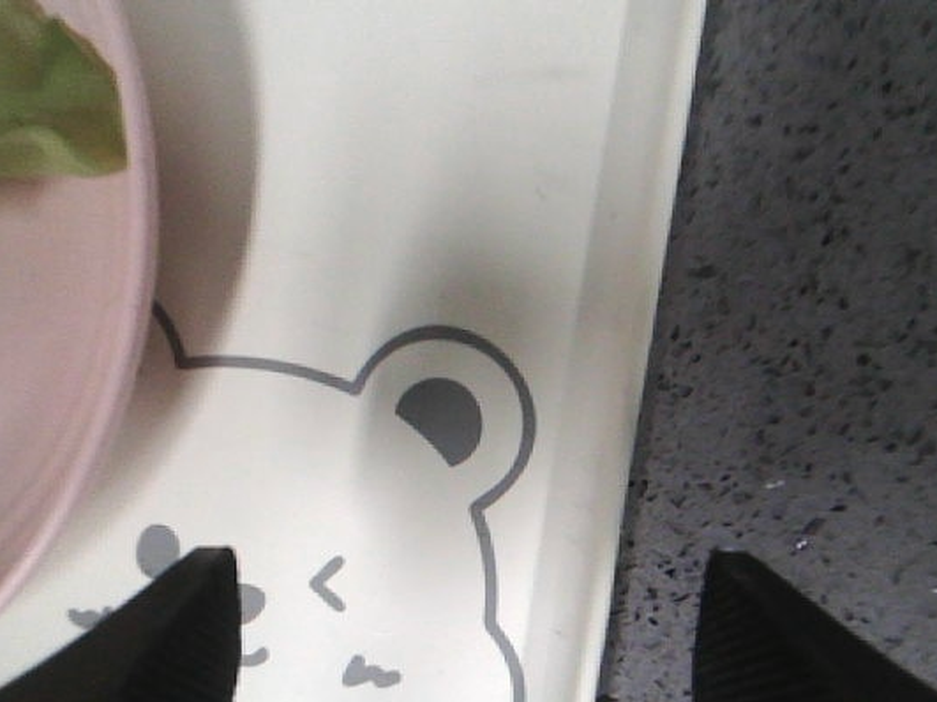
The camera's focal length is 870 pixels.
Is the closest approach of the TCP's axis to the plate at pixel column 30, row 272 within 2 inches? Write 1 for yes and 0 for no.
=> 0
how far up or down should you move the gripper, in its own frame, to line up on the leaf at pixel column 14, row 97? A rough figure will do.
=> 6 centimetres up
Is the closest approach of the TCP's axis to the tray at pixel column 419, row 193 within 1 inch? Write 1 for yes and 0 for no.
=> 0
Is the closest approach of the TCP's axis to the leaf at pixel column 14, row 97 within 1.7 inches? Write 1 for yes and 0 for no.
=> 0
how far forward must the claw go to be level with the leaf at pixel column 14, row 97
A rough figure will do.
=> 6 centimetres
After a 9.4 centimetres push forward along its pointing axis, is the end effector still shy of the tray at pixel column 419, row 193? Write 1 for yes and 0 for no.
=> 0
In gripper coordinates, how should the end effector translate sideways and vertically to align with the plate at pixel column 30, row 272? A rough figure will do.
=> 9 centimetres to the left, 3 centimetres up
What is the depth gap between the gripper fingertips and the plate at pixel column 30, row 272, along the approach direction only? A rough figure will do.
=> 7 centimetres
